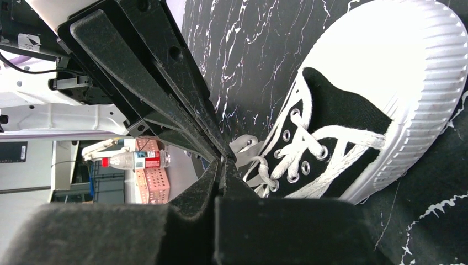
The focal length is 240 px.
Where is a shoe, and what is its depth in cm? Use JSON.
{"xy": [374, 94], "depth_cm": 11.4}
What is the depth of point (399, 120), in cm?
11.0
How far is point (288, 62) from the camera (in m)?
0.240
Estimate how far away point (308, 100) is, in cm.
15.5
